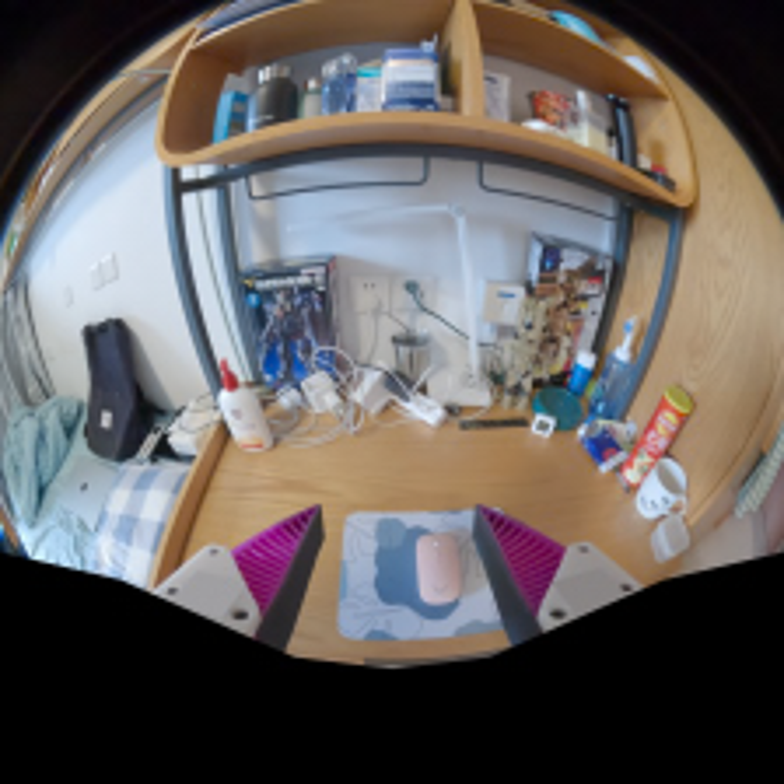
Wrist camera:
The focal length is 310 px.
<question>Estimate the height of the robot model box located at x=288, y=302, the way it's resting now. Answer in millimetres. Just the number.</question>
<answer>308</answer>
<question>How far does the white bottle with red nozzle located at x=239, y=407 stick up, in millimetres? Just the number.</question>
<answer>178</answer>
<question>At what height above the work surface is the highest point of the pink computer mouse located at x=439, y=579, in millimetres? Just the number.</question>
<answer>46</answer>
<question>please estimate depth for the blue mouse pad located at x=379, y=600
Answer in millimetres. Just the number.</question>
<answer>353</answer>
